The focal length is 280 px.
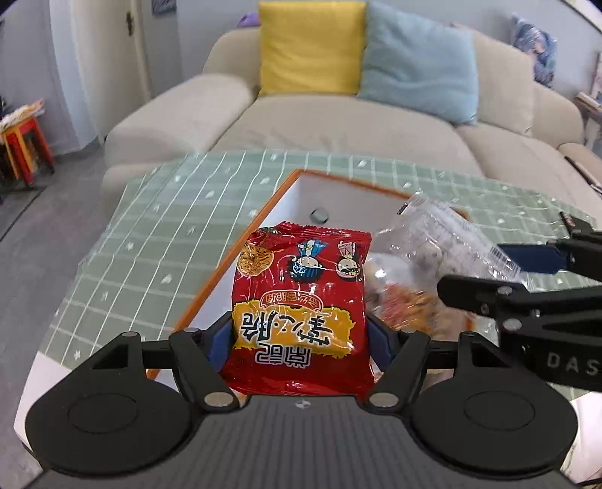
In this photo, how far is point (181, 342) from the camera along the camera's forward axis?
3.41 inches

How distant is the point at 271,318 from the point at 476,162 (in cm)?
76.3

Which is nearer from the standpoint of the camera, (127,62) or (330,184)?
(330,184)

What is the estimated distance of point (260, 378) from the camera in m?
0.121

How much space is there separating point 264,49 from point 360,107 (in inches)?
17.11

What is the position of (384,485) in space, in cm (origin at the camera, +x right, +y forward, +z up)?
(1.4, 3.4, -4.0)

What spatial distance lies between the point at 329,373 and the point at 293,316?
0.106 ft

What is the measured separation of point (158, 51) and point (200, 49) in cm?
134.9

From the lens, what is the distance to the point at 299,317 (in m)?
0.131

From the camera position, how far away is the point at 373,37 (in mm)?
732

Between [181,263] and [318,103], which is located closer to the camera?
[181,263]

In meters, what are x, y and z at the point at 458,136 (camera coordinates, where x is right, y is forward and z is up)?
(0.484, 0.726, 0.357)

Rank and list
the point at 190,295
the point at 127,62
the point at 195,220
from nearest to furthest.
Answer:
the point at 190,295
the point at 195,220
the point at 127,62

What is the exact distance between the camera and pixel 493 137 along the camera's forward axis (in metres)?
0.735

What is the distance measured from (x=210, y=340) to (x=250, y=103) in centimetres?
98.9

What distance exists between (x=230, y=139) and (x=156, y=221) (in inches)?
12.77

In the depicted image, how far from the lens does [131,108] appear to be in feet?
6.449

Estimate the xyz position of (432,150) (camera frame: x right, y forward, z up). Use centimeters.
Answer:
(32.7, 62.5, 25.5)

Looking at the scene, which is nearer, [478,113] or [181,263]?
[181,263]

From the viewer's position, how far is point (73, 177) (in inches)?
53.91

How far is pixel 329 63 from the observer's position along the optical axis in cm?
83.0

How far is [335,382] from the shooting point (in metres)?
0.121

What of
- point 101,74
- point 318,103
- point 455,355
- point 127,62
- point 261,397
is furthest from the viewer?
point 127,62
